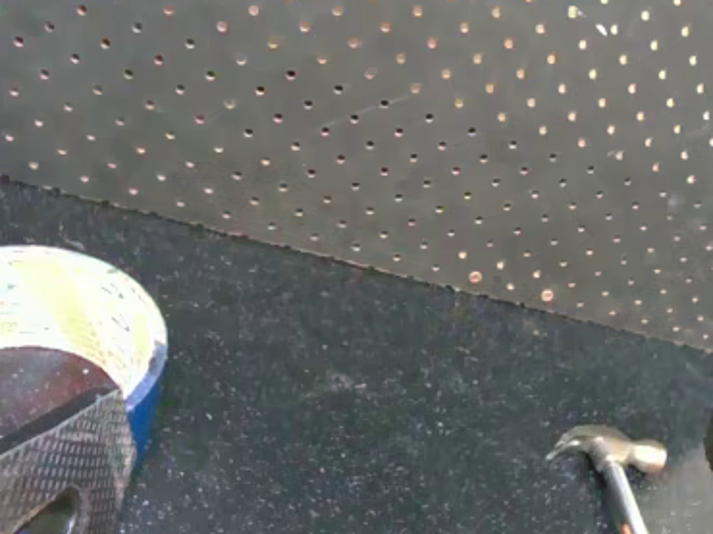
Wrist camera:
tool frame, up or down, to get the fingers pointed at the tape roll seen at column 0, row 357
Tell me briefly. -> Shift down.
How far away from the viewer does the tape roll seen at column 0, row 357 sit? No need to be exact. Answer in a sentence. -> Seen from the camera, the tape roll seen at column 0, row 357 lies at a depth of 25 centimetres.
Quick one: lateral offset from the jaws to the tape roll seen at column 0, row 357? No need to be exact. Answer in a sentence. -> The horizontal offset in the image from the tool tip to the tape roll seen at column 0, row 357 is 17 centimetres left.
